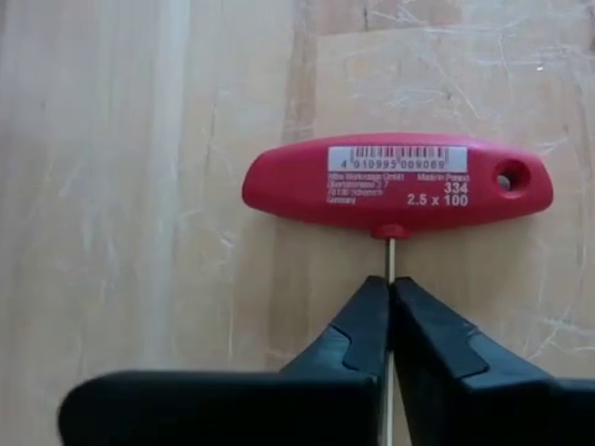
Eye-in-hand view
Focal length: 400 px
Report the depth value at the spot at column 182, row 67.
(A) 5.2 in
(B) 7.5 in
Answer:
(A)
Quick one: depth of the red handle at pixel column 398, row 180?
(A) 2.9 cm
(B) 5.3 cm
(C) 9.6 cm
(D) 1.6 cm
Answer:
(C)
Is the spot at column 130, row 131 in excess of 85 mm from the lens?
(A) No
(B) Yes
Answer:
(B)
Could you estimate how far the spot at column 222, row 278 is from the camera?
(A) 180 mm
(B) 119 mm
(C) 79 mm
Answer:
(B)
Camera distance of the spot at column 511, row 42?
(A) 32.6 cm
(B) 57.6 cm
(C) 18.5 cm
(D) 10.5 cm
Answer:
(D)
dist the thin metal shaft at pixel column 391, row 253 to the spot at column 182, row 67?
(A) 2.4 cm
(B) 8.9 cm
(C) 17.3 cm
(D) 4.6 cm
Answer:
(B)
